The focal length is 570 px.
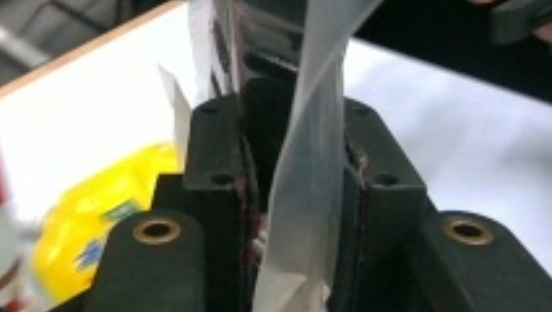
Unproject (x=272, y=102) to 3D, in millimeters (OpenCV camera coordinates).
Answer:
(-1, -8, 87)

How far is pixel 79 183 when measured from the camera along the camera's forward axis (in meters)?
0.443

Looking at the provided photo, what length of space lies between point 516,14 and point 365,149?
279 mm

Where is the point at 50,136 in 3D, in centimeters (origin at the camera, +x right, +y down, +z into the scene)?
(-20.6, -1.8, 50.1)

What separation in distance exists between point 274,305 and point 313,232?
14 mm

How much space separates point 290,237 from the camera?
8.3cm

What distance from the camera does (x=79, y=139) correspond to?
0.503m

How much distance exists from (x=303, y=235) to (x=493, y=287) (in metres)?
0.027

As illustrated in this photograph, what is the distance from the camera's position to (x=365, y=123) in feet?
0.314

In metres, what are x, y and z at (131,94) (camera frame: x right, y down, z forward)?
(-0.147, -0.062, 0.561)

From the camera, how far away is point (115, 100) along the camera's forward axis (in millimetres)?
551

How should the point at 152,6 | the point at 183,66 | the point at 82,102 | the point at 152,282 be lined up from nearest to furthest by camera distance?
the point at 152,282 < the point at 82,102 < the point at 183,66 < the point at 152,6

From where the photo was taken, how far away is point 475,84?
0.631 meters

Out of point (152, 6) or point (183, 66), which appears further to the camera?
point (152, 6)

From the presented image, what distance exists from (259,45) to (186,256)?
3.3 centimetres

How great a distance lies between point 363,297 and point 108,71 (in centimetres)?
55.3

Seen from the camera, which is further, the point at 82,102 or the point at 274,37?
the point at 82,102

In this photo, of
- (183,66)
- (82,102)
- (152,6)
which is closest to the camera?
(82,102)

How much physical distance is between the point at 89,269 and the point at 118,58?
0.979 ft

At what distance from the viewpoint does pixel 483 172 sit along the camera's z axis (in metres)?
0.522

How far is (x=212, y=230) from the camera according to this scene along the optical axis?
7.9 centimetres

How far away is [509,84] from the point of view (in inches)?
26.83

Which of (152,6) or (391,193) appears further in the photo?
(152,6)
